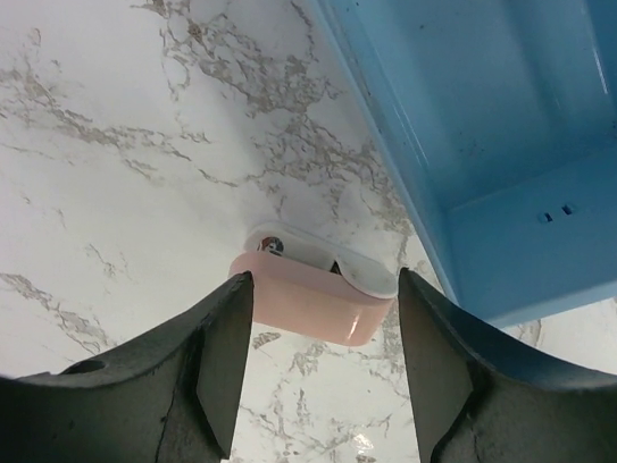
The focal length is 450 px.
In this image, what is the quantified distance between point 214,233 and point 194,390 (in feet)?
0.392

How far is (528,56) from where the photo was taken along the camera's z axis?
15.1 cm

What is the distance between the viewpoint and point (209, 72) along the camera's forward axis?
172mm

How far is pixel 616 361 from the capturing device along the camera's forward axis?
19.6 centimetres

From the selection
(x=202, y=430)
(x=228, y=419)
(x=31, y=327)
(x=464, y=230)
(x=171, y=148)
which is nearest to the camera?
(x=202, y=430)

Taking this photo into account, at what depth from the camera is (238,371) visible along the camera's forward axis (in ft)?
0.407

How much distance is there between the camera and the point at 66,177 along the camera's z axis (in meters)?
0.199

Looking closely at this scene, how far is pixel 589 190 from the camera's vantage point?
0.143 metres

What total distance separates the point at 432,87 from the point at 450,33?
1.9cm

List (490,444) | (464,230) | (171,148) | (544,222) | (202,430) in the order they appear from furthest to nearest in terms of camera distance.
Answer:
(171,148)
(464,230)
(544,222)
(202,430)
(490,444)

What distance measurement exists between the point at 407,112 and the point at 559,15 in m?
0.060

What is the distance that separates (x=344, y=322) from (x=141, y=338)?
86mm

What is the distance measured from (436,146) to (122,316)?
170 millimetres

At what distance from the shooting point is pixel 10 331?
242 millimetres

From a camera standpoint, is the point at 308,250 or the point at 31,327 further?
the point at 31,327

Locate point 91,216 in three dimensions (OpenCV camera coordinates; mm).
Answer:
(-98, -7, 205)

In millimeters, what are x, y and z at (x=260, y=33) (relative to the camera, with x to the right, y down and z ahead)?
(-17, -73, 163)

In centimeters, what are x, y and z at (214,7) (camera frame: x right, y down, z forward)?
(-3.4, -8.2, 16.2)

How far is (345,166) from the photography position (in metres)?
0.179

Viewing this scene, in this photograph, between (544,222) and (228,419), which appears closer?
(228,419)

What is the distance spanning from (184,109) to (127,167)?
0.038 meters

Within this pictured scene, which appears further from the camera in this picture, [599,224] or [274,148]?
[274,148]

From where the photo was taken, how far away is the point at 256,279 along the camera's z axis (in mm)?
155
